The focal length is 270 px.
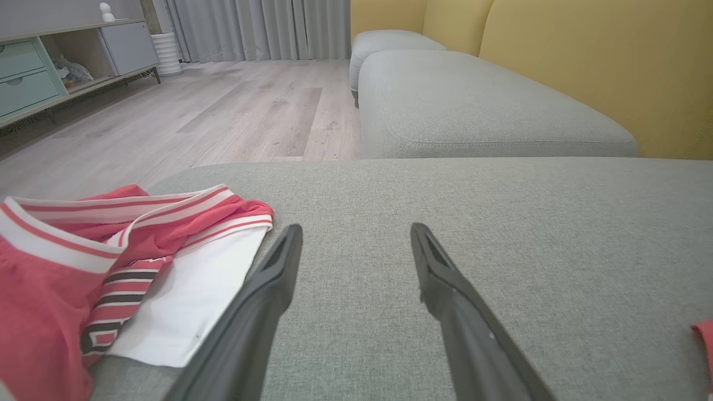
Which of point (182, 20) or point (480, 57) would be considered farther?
point (182, 20)

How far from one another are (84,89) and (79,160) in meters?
0.828

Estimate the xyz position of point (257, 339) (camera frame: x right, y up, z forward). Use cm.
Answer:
(-2.4, -3.1, 6.6)

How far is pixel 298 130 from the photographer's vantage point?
1454mm

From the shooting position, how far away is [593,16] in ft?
2.314

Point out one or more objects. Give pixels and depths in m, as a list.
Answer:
- yellow backrest (601, 61): 0.684 m

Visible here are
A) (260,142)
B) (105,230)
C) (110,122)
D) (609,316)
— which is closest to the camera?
(609,316)

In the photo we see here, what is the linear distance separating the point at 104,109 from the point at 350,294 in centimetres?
248.9

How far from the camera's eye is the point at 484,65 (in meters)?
1.021

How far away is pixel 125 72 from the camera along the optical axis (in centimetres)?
195.7

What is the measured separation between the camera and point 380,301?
19.1 cm

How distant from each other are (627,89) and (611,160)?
0.424 metres

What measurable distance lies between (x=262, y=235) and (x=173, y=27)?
13.240 ft

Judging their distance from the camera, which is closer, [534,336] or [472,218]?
[534,336]

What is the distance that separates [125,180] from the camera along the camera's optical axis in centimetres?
106.0

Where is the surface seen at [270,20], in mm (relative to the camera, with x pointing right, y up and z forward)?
(-980, 2186, 3021)

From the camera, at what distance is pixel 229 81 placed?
7.874ft

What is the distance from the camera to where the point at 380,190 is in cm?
30.6
